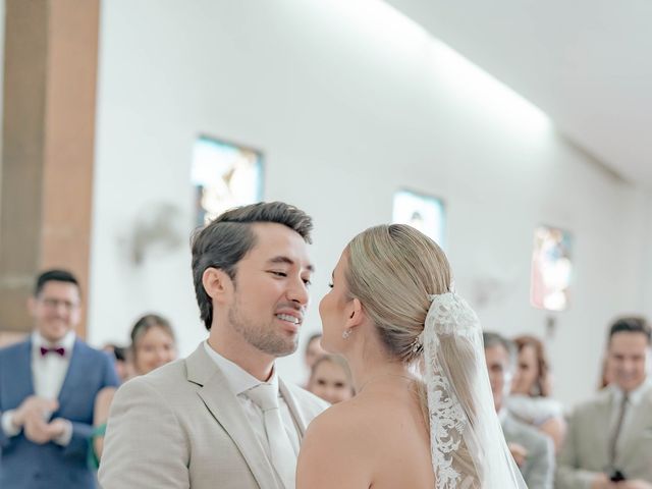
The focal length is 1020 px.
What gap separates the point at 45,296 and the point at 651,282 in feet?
56.2

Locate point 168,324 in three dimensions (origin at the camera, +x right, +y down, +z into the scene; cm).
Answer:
(-74, 37, 479)

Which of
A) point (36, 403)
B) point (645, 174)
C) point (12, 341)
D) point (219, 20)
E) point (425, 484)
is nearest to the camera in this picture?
point (425, 484)

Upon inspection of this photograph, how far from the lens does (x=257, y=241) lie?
2537mm

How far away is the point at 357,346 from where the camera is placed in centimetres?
221

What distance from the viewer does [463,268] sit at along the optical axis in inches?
536

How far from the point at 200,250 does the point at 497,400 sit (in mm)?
2186

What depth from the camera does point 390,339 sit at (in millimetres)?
2188

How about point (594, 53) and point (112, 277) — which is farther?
point (594, 53)

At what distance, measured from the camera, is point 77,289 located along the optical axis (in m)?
5.14

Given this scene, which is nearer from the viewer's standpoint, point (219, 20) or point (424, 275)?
point (424, 275)

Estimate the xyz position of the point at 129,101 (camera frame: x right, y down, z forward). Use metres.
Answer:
(-1.59, -1.16, 8.28)

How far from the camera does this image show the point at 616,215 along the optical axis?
1977 cm

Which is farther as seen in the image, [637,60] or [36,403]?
[637,60]

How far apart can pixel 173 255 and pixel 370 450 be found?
684 cm

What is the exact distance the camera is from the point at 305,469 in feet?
6.65

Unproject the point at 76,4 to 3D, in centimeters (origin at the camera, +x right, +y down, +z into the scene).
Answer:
(-187, -180, 770)

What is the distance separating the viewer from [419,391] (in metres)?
2.19

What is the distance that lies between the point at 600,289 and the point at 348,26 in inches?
389

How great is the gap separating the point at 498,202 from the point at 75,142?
8.28 metres

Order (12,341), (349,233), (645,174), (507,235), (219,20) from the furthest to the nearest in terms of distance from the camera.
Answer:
(645,174) > (507,235) > (349,233) > (219,20) > (12,341)

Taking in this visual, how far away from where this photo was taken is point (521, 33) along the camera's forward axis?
11242 mm

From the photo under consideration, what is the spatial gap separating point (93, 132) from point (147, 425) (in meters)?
5.91
